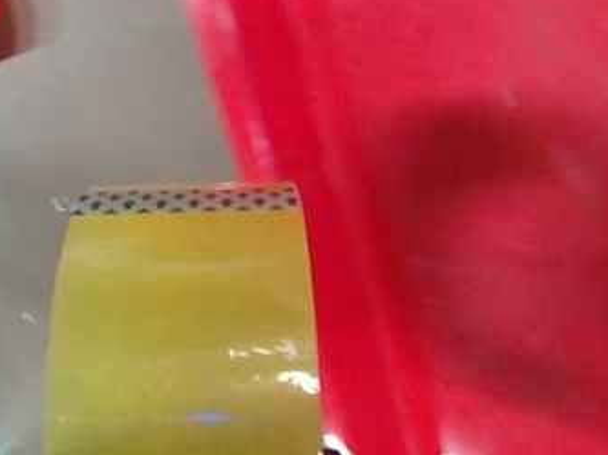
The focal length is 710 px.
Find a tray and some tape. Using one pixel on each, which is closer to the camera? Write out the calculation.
Tray: pixel (539, 148), depth: about 21.5 cm
Tape: pixel (187, 426), depth: about 12.0 cm
Depths: 12.0 < 21.5
Closer to the camera: tape
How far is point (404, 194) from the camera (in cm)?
26.6
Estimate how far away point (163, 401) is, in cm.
12.1
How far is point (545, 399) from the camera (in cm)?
25.7
